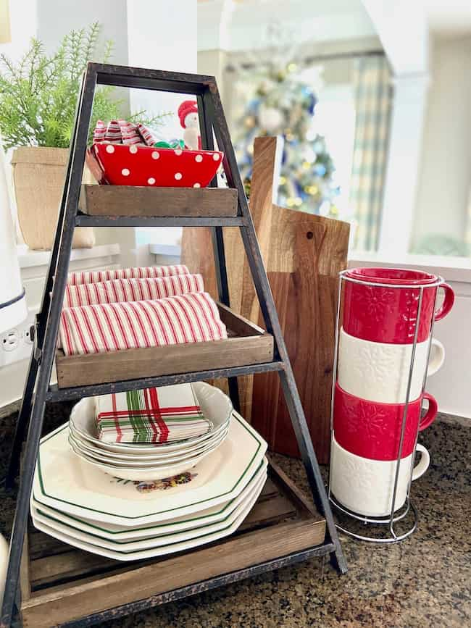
Query: Which one is more distant from the lens: the white plate at [161, 527] or the white bowl at [205, 400]? Return JSON.
Result: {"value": "white bowl"}
Query: the depth at the red striped ticking napkin at [140, 324]? Answer in centimeters. Return JSON.
Result: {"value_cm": 71.4}
Query: If I'm looking through this camera, how far away is the wooden tray at [169, 356]? Answer in centimeters. Return JSON.
Result: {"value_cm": 69.8}
Query: What's the span of the white bowl at [205, 400] along its longest direction? Answer in centimeters. Return JSON.
Result: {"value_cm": 19.9}
Query: How much is the width of the chrome mug holder at [408, 503]? Answer in centimeters. Return JSON.
Result: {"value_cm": 11.1}
Query: How long is the white plate at [161, 527] physically? Answer in centimeters. Return JSON.
Result: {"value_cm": 25.2}
